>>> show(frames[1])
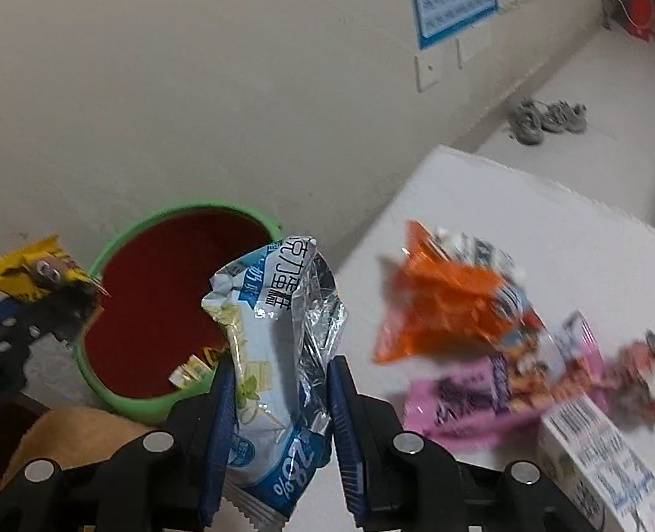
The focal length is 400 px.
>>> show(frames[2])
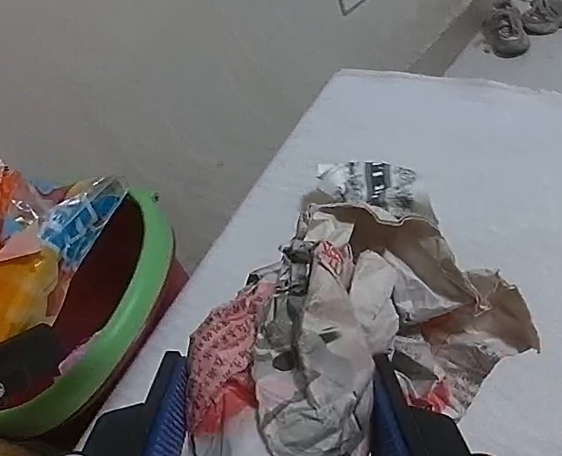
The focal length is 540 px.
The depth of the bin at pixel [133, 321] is 33.6 centimeters.
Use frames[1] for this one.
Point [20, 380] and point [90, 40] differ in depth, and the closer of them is point [20, 380].
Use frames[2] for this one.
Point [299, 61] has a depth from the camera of 83.8 centimeters.
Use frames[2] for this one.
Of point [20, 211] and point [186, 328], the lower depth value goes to point [20, 211].
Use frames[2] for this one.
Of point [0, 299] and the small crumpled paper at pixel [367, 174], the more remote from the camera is the small crumpled paper at pixel [367, 174].
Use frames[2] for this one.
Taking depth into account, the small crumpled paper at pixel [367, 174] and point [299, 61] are 54.1 centimeters apart.
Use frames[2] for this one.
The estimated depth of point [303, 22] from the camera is 81.0 centimeters.
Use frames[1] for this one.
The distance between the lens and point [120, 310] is 41.4 centimeters.
